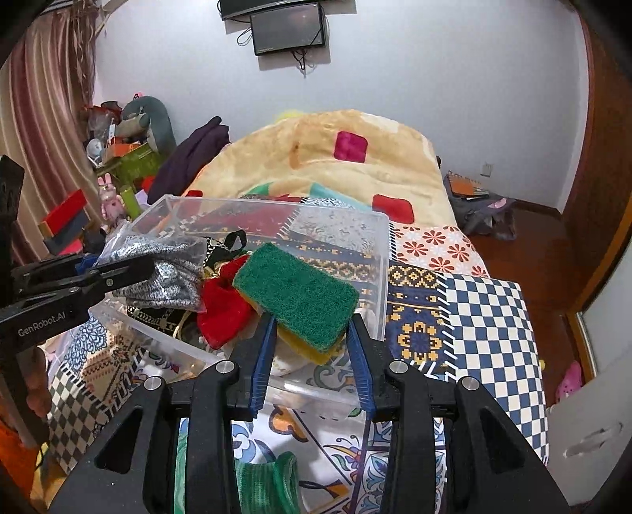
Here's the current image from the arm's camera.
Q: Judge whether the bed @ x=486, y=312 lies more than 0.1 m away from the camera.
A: yes
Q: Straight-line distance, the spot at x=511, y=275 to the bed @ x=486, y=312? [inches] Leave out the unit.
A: 44.1
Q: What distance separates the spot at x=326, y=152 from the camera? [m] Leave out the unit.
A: 0.600
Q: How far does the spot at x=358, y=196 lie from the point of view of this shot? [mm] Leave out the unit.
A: 497
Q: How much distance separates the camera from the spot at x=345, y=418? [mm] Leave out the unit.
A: 146
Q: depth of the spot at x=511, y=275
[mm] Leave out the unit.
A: 930
